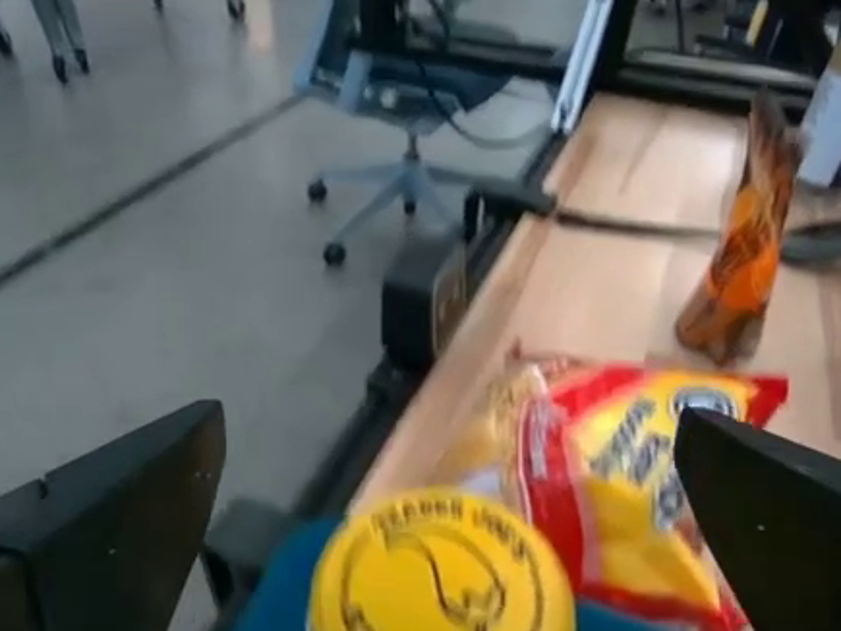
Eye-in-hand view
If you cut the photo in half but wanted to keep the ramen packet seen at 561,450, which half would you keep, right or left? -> Right.
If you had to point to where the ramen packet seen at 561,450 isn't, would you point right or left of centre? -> Left.
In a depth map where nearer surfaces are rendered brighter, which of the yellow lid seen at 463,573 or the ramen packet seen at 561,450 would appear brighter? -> The yellow lid.
